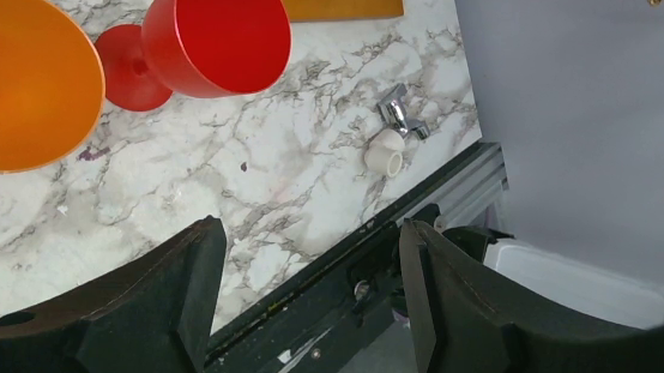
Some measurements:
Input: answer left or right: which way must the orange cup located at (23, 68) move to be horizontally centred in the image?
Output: right
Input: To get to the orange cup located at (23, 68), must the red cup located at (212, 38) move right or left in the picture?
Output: left
